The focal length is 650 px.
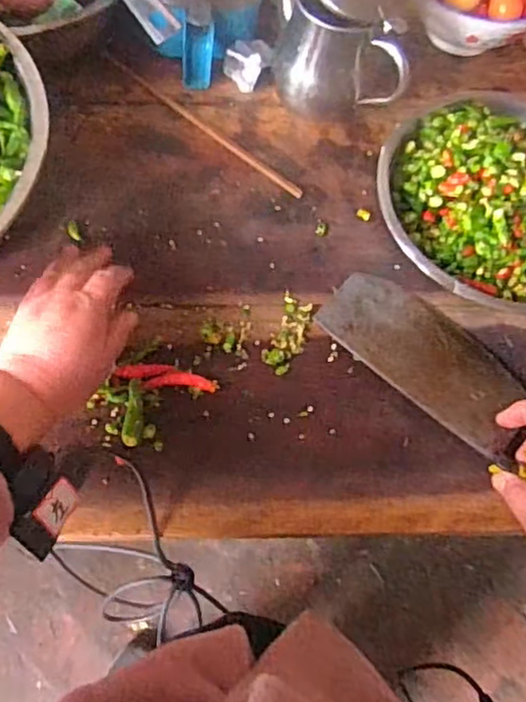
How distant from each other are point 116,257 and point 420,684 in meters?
1.110

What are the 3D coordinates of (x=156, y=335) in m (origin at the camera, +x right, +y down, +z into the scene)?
(-0.086, -0.013, 0.507)

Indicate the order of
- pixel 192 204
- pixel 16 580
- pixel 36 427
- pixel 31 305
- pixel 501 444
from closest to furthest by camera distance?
pixel 36 427 → pixel 31 305 → pixel 501 444 → pixel 192 204 → pixel 16 580

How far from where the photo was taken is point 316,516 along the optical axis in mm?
478

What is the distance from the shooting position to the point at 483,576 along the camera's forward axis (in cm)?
130.3

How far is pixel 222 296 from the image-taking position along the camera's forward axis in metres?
0.529

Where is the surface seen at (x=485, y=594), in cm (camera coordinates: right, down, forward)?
(40.8, 45.2, 129.5)

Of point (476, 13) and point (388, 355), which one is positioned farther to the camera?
point (476, 13)

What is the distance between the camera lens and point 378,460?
0.499 m

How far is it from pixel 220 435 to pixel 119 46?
0.390 m

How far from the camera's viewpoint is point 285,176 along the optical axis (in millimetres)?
581

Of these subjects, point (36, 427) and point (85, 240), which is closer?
point (36, 427)

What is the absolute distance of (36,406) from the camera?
1.262 ft

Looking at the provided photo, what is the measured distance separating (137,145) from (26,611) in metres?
0.980

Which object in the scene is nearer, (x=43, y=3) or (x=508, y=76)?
(x=43, y=3)

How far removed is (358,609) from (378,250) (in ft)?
3.142

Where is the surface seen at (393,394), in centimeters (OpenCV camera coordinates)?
(9.7, 3.2, 51.5)

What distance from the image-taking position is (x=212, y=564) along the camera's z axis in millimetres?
1266

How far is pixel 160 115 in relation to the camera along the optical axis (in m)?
0.587

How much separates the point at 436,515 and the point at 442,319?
6.18 inches

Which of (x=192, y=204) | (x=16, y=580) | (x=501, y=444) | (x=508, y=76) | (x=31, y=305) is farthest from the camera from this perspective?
(x=16, y=580)

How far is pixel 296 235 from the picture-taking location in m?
0.555

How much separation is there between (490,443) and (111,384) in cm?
28.4
